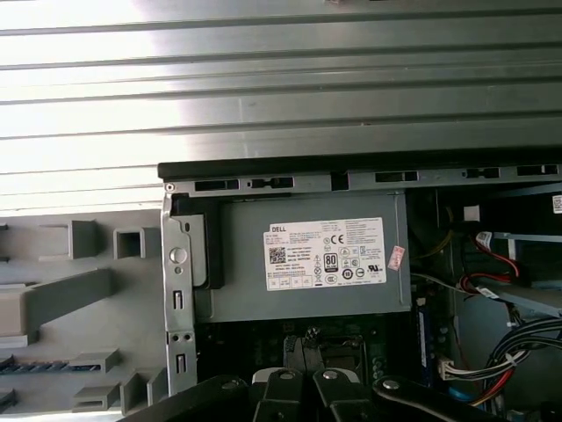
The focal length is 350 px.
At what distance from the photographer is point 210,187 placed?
215 millimetres

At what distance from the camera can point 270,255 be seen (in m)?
0.223

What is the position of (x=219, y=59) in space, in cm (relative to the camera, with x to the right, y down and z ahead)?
(-6.7, -17.4, 38.6)

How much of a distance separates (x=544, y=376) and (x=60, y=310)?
0.497m

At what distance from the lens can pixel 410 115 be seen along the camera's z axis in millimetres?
387

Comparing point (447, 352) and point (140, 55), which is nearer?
point (447, 352)

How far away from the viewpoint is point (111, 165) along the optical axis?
0.381 m

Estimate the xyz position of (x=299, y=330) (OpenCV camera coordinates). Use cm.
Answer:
(2.1, 11.8, 35.9)

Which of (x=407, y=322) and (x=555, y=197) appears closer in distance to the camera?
(x=555, y=197)

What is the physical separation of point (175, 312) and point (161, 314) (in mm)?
183

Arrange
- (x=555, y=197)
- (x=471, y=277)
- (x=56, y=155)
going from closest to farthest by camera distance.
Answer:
(x=555, y=197) → (x=471, y=277) → (x=56, y=155)

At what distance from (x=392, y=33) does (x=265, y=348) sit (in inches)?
14.67

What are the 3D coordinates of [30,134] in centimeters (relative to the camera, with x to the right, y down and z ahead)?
(-27.6, -9.1, 38.1)

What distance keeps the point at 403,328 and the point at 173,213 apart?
0.886 ft

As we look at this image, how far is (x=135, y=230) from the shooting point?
335mm

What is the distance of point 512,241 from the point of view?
0.378 metres

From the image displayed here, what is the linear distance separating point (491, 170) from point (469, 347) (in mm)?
243

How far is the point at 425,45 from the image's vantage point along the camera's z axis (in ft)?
1.281

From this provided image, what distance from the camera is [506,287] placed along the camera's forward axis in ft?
0.968

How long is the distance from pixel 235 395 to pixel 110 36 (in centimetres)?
42.1

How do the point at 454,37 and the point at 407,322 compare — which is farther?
the point at 454,37

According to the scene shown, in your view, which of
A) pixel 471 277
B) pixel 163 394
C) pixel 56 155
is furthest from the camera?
pixel 56 155

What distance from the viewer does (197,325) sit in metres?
0.215
